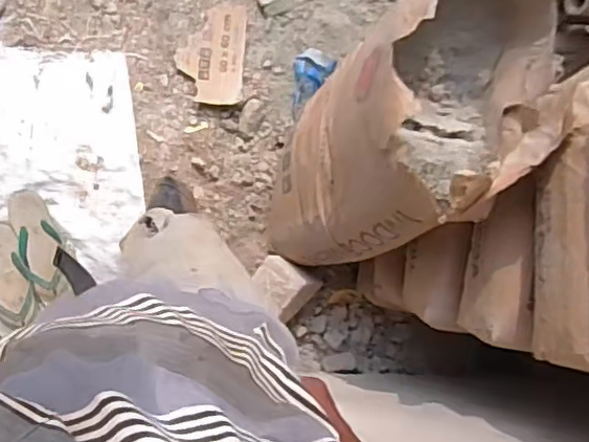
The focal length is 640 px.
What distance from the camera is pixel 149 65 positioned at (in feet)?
4.440

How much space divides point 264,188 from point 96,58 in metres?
0.446

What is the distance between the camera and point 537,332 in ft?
2.854

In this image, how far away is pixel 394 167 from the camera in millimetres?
921

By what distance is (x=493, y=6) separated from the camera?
98.7 cm

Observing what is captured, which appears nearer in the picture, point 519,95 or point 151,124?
point 519,95

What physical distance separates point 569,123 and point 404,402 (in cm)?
53.7

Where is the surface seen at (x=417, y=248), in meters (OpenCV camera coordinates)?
(0.187, 0.050, 1.115)

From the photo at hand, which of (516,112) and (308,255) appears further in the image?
(308,255)

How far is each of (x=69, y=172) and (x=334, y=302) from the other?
0.615 m

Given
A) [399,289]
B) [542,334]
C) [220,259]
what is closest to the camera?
[220,259]

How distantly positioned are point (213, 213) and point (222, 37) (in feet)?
1.224

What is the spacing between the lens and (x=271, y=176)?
1389mm

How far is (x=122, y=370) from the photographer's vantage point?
1.205 ft

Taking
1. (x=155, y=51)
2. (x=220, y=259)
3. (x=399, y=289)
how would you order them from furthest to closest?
1. (x=155, y=51)
2. (x=399, y=289)
3. (x=220, y=259)

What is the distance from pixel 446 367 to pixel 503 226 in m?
0.508

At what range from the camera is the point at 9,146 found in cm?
125.0

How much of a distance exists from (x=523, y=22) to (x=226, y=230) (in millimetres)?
642

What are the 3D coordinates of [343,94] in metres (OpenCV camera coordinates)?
(0.066, -0.198, 1.109)

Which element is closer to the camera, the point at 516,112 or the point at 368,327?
the point at 516,112

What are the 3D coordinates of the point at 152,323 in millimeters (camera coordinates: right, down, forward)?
(-100, 72, 435)

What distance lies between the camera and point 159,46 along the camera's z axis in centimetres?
138.5

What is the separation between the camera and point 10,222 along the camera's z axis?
1230mm
